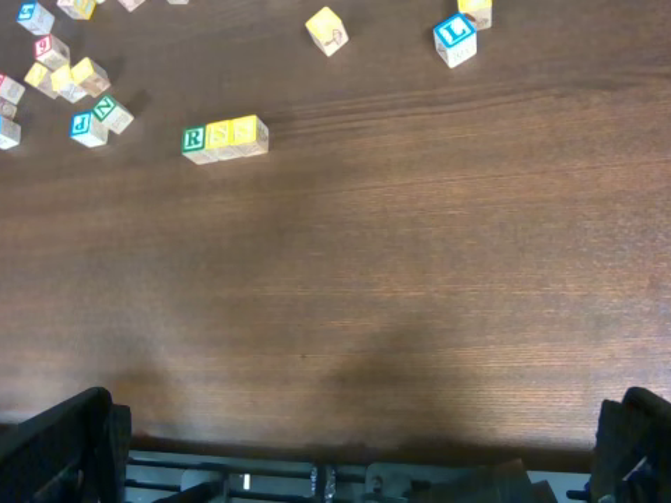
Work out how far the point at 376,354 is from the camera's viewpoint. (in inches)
Along the camera's viewing axis, the point at 376,354 is 16.1 in out.

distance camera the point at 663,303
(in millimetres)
The point at 663,303 has a depth from the camera of 349 mm.

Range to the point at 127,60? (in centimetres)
Measured from the camera, the point at 127,60 is 60.4 cm away.

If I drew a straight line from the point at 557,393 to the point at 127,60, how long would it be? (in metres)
Measured point to point, the point at 557,393 and the point at 127,60 are 0.634 m apart.

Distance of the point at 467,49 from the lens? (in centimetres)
The point at 467,49 is at a depth of 44.0 cm.

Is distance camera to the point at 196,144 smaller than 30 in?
yep

